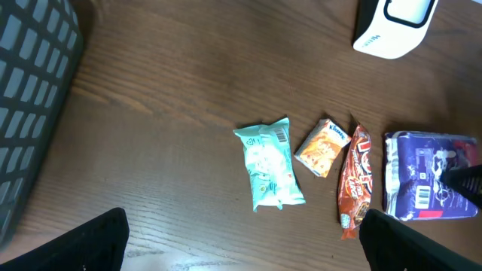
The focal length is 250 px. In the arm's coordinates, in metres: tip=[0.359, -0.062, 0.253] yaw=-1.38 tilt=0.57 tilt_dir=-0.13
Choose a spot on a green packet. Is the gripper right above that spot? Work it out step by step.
Green packet: pixel (265, 138)
Where the gripper would land: (205, 174)
Error right in the image: about 0.079 m
Error up in the image: about 0.050 m
Image right, in the arm's axes = (cos(yaw), sin(yaw)) = (cos(-1.38), sin(-1.38)) = (0.190, -0.982)
Image up, in the arm's axes = (-sin(yaw), cos(yaw)) = (0.982, 0.190)
Move = error right * image right + error up * image up = 0.079 * (0.190, -0.982) + 0.050 * (0.982, 0.190) = (0.064, -0.068) m
Target = tip + move = (0.359, -0.062) + (0.064, -0.068) = (0.423, -0.130) m
Distance to move = sqrt(0.064^2 + (-0.068)^2) = 0.093 m
Lined up (within 0.02 m)? 0.093 >= 0.02, so no
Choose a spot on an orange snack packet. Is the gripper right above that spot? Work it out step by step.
Orange snack packet: pixel (355, 180)
Where the gripper would land: (205, 174)
Error right in the image: about 0.220 m
Error up in the image: about -0.009 m
Image right, in the arm's axes = (cos(yaw), sin(yaw)) = (cos(-1.38), sin(-1.38)) = (0.190, -0.982)
Image up, in the arm's axes = (-sin(yaw), cos(yaw)) = (0.982, 0.190)
Move = error right * image right + error up * image up = 0.220 * (0.190, -0.982) + (-0.009) * (0.982, 0.190) = (0.033, -0.218) m
Target = tip + move = (0.359, -0.062) + (0.033, -0.218) = (0.392, -0.280) m
Distance to move = sqrt(0.033^2 + (-0.218)^2) = 0.220 m
Lined up (within 0.02 m)? 0.220 >= 0.02, so no
